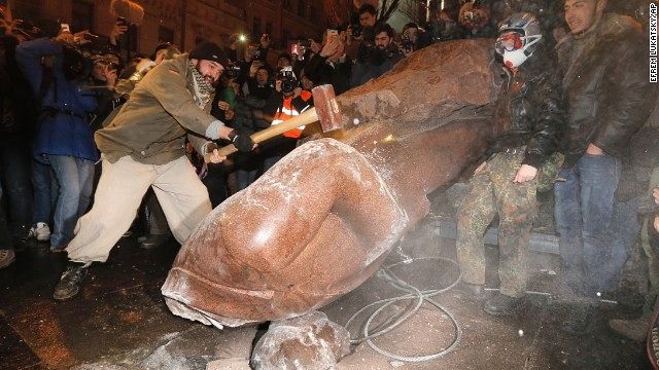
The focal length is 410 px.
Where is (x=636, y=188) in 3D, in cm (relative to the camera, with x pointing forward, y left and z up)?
(313, -234, -3)

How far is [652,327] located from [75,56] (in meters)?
5.27

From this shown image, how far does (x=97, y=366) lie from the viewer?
2.38 m

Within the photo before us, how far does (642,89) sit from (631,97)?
82 millimetres

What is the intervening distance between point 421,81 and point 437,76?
145mm

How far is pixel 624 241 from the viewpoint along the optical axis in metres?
3.18

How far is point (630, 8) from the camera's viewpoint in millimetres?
3834

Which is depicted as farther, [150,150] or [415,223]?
[150,150]

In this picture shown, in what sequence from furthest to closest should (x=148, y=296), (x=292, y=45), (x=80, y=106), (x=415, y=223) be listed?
1. (x=292, y=45)
2. (x=80, y=106)
3. (x=148, y=296)
4. (x=415, y=223)

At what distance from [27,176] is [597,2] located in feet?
20.5

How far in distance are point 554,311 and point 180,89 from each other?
3.33 m

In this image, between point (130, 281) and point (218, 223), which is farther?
point (130, 281)

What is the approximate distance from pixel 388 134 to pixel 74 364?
94.9 inches

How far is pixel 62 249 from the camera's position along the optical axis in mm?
4312

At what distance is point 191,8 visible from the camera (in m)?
21.0

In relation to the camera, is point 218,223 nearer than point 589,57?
Yes

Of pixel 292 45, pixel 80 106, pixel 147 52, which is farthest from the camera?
pixel 147 52

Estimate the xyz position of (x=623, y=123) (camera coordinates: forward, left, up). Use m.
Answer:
(2.89, -2.07, 0.43)

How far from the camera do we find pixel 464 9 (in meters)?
4.86

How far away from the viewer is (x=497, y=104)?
3275mm

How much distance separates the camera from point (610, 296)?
3264 millimetres

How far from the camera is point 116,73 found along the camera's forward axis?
503 cm

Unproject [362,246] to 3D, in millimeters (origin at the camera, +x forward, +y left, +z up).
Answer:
(2320, -189, -346)
